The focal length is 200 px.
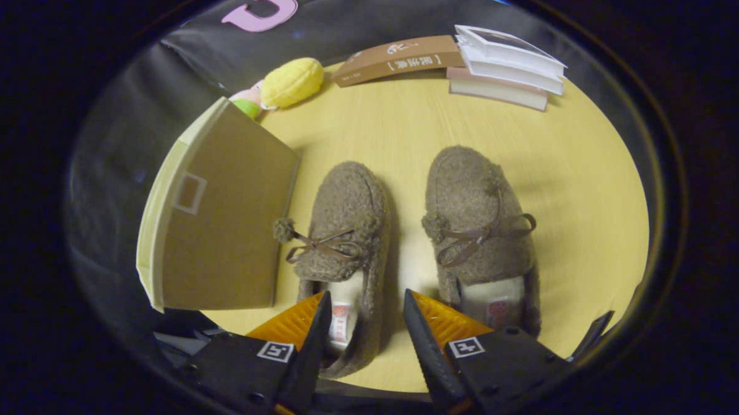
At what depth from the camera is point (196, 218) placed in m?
0.151

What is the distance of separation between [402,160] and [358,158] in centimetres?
6.3

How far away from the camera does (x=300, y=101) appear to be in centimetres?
42.0

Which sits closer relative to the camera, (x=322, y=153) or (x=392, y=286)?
(x=392, y=286)

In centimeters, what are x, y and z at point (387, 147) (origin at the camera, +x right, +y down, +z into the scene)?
(2.5, -9.5, 26.9)

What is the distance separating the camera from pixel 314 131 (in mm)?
340

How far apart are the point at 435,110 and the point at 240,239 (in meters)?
0.340

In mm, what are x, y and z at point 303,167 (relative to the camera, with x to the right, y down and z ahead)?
(-105, -73, 308)

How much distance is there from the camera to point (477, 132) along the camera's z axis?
0.762 feet

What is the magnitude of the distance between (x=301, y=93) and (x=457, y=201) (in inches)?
16.71

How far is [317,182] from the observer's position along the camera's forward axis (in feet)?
0.937

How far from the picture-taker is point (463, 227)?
130mm

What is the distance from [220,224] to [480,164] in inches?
10.40

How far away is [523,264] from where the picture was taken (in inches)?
4.01

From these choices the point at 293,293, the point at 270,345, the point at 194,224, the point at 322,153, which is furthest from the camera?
the point at 322,153

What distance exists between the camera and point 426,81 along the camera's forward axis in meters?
0.307

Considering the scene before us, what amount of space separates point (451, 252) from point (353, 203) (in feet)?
0.312

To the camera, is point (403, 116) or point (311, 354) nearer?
point (311, 354)

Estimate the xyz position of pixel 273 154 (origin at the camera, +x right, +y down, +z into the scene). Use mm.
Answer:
(-140, -90, 265)

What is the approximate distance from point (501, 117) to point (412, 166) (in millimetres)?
175

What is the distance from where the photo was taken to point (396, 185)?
242 millimetres

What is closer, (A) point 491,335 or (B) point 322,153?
(A) point 491,335

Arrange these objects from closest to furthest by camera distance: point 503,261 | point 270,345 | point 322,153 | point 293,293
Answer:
point 270,345, point 503,261, point 293,293, point 322,153
